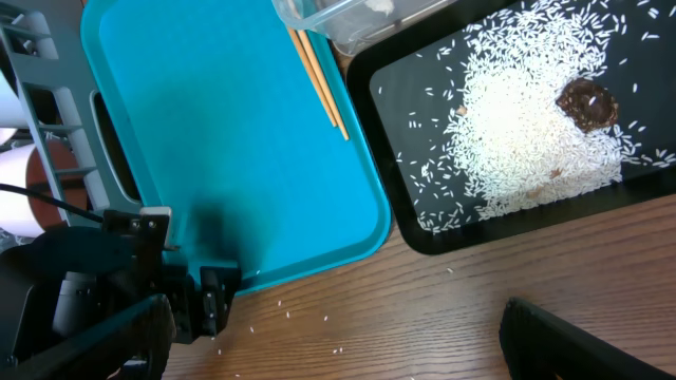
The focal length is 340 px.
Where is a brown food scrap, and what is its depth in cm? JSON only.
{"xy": [587, 103], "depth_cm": 25.6}
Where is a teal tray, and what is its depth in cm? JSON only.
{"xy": [240, 156], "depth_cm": 39.5}
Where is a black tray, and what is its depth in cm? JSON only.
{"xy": [649, 184], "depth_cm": 25.6}
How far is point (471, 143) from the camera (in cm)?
30.4
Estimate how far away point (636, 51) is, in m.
0.26
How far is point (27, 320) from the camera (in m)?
0.20
